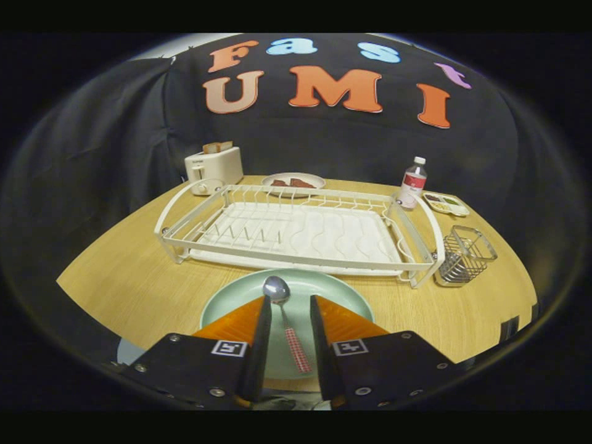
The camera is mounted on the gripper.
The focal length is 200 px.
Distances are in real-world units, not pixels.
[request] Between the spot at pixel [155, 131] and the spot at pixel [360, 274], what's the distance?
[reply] 102.5 cm
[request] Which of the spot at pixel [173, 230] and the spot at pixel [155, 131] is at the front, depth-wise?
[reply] the spot at pixel [173, 230]
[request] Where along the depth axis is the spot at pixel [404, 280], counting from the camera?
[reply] 29.5 cm
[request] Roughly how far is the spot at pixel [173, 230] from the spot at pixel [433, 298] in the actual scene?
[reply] 47.7 cm
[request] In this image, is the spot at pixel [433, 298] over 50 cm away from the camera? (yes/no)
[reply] no
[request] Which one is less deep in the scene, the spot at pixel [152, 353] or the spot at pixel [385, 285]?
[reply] the spot at pixel [152, 353]
